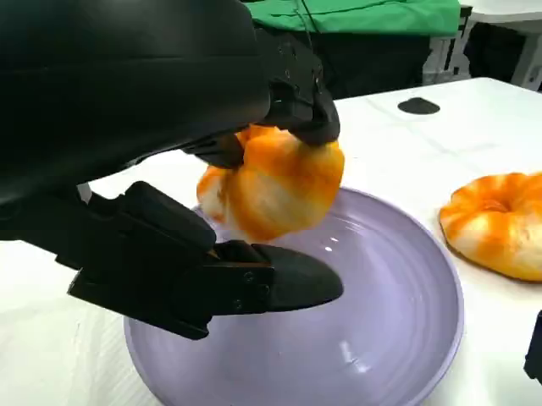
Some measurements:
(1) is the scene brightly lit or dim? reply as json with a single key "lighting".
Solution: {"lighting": "bright"}
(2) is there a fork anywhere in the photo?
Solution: no, there's no fork in view.
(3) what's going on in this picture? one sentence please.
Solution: a black robotic gripper is over a purple plate on a white table with a bread roll at its fingers, and another bread roll sits on the table to the right.
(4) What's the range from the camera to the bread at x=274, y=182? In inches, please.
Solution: 6.1 in
